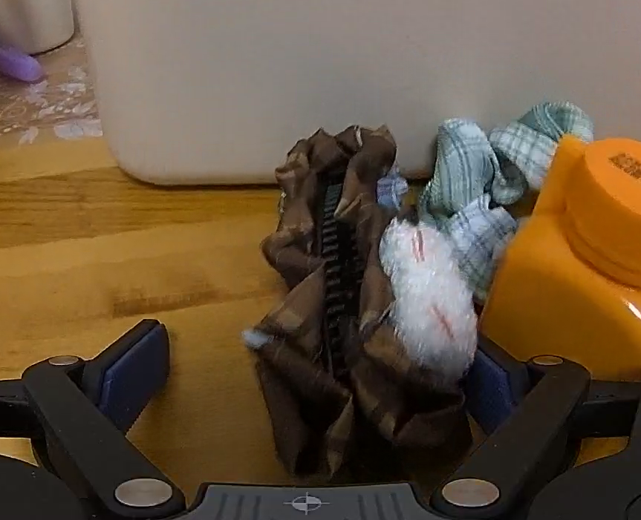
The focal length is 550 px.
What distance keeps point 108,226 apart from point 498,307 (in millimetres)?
150

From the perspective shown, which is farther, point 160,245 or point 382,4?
point 160,245

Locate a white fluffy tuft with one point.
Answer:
(429, 300)

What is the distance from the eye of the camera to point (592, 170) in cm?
10.8

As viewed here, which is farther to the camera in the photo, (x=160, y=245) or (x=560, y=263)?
(x=160, y=245)

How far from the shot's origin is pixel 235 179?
220mm

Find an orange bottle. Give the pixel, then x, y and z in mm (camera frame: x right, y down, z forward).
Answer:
[600, 264], at (60, 2, 110)

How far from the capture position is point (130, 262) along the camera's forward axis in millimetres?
195

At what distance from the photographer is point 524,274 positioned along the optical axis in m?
0.12

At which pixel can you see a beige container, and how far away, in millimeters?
[385, 34], 174 millimeters

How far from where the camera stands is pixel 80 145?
0.826 ft

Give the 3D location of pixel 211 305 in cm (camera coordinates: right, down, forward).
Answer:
(-3.6, 1.5, 18.2)

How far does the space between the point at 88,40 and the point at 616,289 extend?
0.19 metres

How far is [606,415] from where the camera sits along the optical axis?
0.09m

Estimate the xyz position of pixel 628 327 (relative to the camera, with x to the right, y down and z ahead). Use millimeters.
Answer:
(67, 16, 109)

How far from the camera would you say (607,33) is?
0.612 ft

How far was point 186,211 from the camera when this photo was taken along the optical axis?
21.9 centimetres

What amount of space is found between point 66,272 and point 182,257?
0.04 meters

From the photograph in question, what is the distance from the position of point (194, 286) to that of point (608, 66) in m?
0.19

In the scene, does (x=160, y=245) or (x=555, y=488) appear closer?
(x=555, y=488)
